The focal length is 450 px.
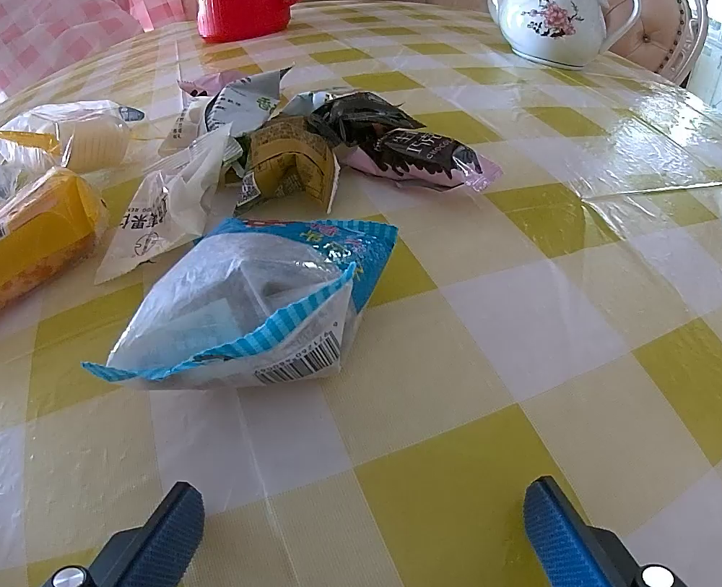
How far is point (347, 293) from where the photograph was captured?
4.78 inches

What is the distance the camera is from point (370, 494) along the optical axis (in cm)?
11.4

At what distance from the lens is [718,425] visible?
12.3cm

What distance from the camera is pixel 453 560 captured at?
9.9 centimetres

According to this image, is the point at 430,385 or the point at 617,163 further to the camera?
the point at 617,163

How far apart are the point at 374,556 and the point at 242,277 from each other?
8.3 cm

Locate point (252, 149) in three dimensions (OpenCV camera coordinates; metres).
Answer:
(-0.050, -0.068, 0.195)

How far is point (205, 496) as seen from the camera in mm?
113

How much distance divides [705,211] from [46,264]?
38.8 cm

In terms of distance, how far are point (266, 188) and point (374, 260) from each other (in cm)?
8.0

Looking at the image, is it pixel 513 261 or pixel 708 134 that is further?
pixel 708 134

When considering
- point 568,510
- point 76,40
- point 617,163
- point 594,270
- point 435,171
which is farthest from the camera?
point 76,40

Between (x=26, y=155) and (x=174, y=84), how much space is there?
24.1 cm

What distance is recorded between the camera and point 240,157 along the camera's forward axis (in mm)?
203

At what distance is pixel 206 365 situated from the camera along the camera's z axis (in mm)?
107

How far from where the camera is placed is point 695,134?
1.145 feet

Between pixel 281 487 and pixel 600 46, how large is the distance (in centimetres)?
55.0

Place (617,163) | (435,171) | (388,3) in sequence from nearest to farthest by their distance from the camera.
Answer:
1. (435,171)
2. (617,163)
3. (388,3)

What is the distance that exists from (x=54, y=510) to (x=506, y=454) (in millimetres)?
146

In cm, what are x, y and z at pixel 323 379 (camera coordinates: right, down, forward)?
(-1.2, 2.8, 14.2)

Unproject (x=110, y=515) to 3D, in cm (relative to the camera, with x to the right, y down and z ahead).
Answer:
(-7.7, 6.4, 10.6)

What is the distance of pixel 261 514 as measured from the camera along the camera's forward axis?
10.9 centimetres

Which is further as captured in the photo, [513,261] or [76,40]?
[76,40]
